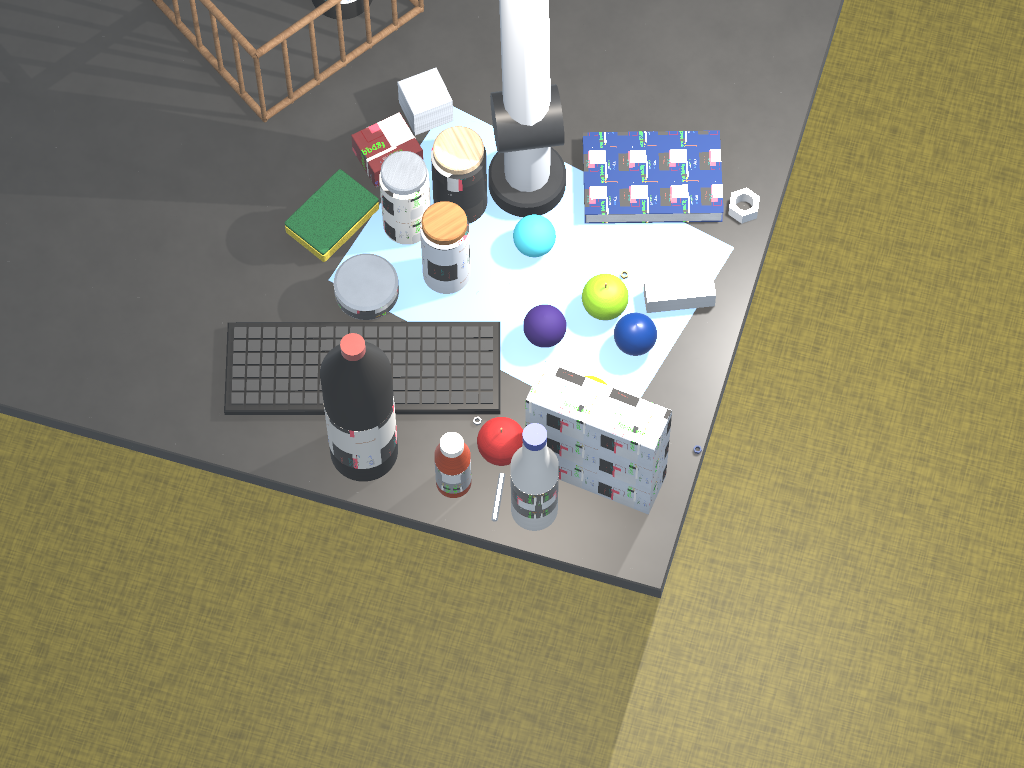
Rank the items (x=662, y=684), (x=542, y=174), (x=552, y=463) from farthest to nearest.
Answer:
(x=662, y=684)
(x=542, y=174)
(x=552, y=463)

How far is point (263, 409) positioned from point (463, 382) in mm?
262

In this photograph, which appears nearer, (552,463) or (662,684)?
(552,463)

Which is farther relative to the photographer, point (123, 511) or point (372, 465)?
point (123, 511)

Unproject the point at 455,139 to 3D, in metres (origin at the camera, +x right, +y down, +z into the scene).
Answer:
(-0.073, -0.318, 4.231)

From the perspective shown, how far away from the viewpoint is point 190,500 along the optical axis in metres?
4.879

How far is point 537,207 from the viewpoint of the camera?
14.196ft

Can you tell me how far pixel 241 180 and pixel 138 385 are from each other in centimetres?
32.9

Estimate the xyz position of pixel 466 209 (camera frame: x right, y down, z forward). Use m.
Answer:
(-0.060, -0.231, 4.305)

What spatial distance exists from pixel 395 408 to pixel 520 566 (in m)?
0.680

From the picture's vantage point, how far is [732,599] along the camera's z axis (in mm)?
4808

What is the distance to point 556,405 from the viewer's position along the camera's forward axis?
401.1 centimetres

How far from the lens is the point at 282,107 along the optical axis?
441.7 centimetres

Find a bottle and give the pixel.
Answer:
(534,481)

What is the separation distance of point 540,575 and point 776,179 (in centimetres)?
78.2

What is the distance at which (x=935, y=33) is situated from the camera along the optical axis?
5226 millimetres

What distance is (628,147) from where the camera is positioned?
4369 millimetres

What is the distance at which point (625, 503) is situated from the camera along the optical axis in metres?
4.165
